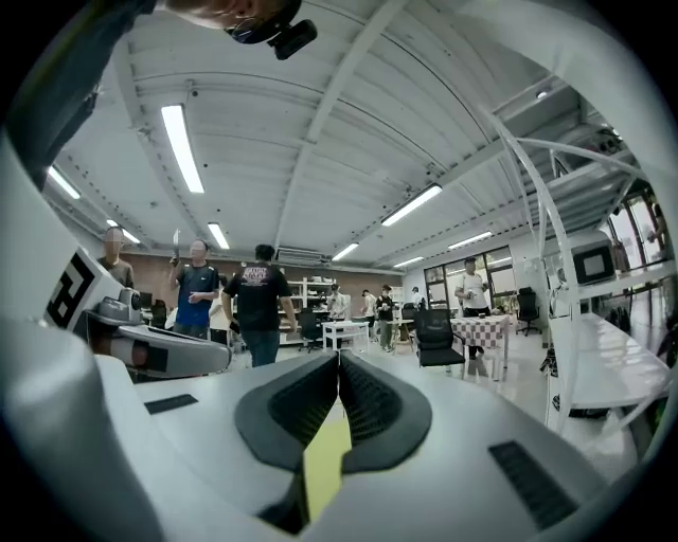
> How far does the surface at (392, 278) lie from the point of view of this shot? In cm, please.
524.4 centimeters.
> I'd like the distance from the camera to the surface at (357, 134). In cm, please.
145.5 centimeters.
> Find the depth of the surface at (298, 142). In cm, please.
132.5 centimeters.
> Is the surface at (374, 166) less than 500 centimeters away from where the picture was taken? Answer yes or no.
Yes.
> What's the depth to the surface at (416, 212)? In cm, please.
292.9 centimeters.
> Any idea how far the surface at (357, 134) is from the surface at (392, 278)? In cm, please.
445.7 centimeters.
